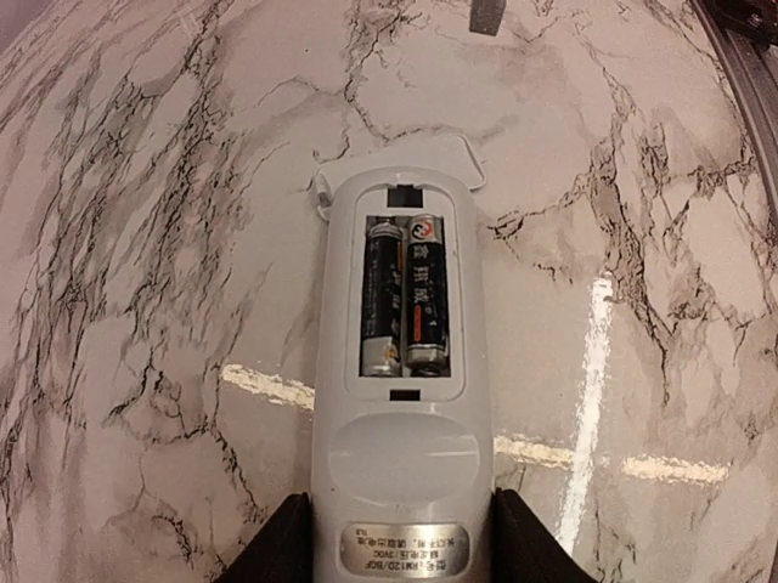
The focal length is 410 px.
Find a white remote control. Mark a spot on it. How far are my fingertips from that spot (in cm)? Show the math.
Where the fingertips would meet: at (400, 513), depth ~ 9.3 cm
White remote control: at (401, 456), depth ~ 8.4 cm
Ahead = object depth - fingertip depth = 8.4 - 9.3 = -0.9 cm
Right of the fingertips ~ 0.0 cm
Down from the fingertips ~ -2.0 cm
Total distance = sqrt(ahead**2 + right**2 + down**2) = sqrt((-0.9)**2 + 0.0**2 + (-2.0)**2) = 2.2 cm
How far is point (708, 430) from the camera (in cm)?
10.5
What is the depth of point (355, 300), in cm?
10.1
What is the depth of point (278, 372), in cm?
12.3
